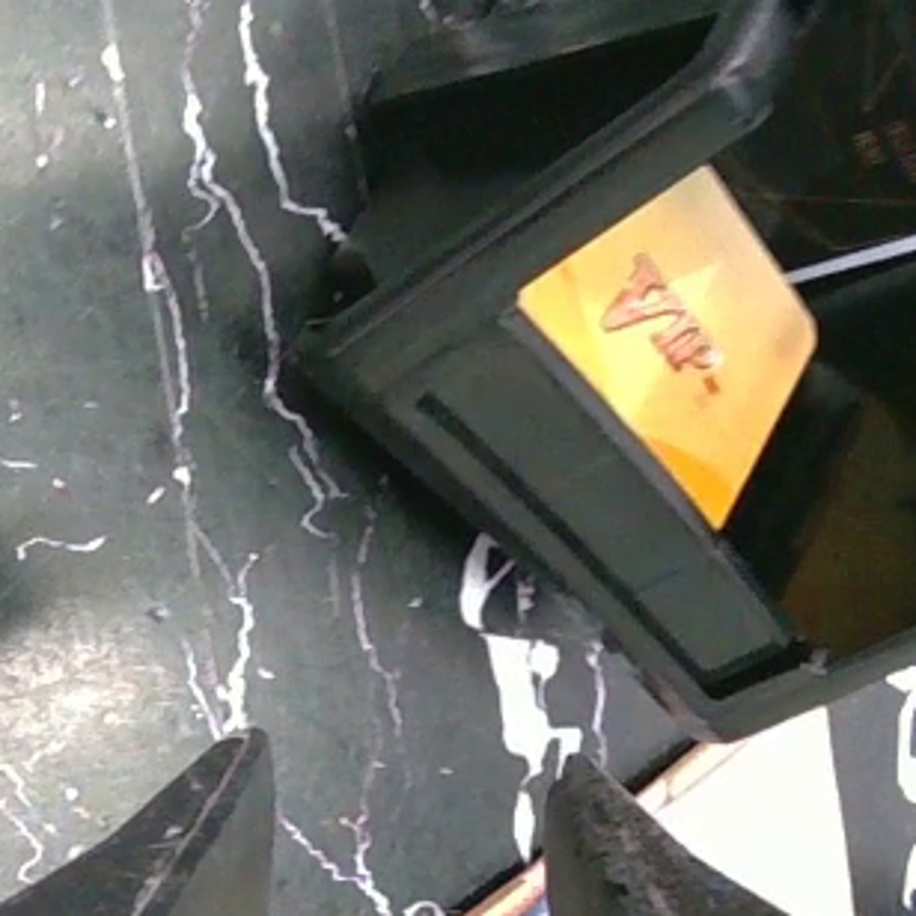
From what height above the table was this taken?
17.5 cm.
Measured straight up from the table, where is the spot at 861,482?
4.4 cm.
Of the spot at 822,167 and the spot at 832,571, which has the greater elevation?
The spot at 832,571.
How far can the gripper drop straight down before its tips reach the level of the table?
6.3 cm.
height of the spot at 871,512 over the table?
4.9 cm.
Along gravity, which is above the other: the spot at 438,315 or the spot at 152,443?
The spot at 438,315.
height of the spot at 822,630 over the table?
5.1 cm.
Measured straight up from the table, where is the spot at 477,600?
0.0 cm.
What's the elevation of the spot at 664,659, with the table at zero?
3.5 cm.
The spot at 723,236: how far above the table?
2.6 cm.
